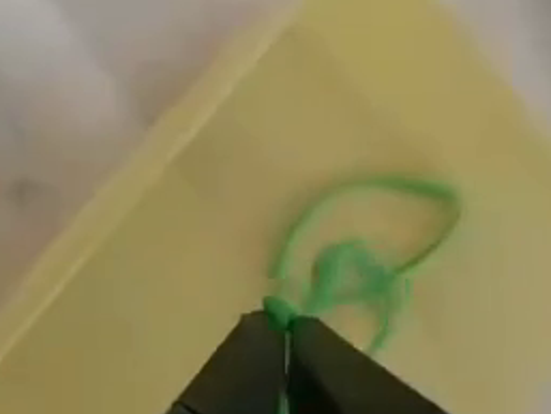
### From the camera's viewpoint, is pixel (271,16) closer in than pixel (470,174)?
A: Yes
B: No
A: Yes

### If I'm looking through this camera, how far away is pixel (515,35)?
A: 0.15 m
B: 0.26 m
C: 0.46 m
B: 0.26 m

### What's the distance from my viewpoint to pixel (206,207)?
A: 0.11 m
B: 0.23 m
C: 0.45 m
B: 0.23 m

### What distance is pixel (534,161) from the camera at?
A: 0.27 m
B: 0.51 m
A: 0.27 m

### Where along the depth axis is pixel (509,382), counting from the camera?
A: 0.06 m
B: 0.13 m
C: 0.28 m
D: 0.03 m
C: 0.28 m

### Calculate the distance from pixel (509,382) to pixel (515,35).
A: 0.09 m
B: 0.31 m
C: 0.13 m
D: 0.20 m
C: 0.13 m

